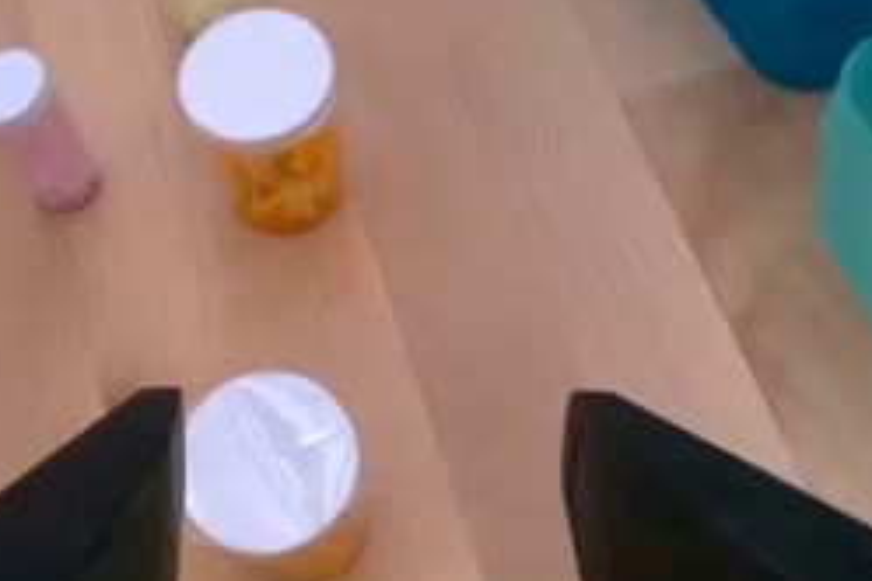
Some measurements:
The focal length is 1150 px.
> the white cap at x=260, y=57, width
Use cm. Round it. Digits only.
4
